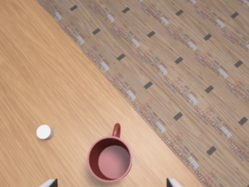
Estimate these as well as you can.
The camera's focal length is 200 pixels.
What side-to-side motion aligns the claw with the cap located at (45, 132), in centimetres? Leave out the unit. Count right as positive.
-17.4

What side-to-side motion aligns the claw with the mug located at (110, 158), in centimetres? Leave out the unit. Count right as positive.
-2.3

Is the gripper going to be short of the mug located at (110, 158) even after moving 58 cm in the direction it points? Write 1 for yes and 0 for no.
0

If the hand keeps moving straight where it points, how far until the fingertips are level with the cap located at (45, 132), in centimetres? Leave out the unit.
31.3

